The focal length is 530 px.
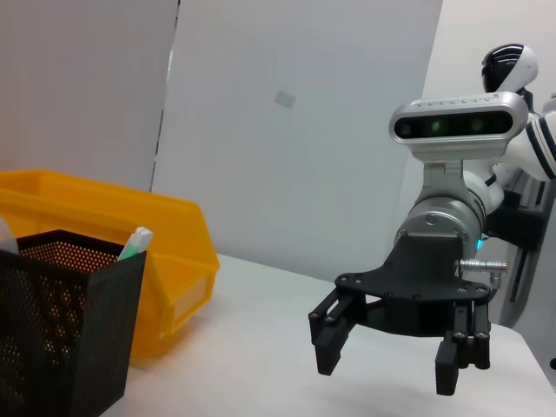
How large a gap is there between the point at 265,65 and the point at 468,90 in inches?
67.63

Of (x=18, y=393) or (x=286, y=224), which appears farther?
(x=286, y=224)

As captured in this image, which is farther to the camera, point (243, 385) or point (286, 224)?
point (286, 224)

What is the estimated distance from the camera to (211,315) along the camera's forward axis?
1.880ft

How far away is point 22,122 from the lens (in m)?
0.572

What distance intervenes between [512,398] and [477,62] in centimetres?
203.4

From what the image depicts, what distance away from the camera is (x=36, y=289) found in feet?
1.030

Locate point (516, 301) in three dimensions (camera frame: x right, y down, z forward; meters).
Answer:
(0.859, 0.318, 1.878)

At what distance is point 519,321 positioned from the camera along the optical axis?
1.885 meters

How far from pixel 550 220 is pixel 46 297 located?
186.2 centimetres

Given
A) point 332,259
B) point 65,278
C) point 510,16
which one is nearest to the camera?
point 65,278

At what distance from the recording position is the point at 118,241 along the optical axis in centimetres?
42.1

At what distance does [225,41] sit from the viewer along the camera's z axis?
82.9cm

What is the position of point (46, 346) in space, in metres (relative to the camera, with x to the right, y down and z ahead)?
(-0.134, 0.081, 0.317)

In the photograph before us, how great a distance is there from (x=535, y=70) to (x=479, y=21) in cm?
51.7

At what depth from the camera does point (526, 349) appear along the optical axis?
0.656m

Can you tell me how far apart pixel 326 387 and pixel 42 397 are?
23.4 centimetres

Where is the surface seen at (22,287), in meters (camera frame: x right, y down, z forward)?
(-0.148, 0.046, 0.316)

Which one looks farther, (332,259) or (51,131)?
(332,259)

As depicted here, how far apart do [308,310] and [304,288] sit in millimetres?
86

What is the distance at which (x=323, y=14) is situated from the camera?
80.0 cm

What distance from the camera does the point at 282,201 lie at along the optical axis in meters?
0.844

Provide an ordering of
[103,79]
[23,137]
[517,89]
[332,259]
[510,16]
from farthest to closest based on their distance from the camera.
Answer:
[510,16], [517,89], [332,259], [103,79], [23,137]
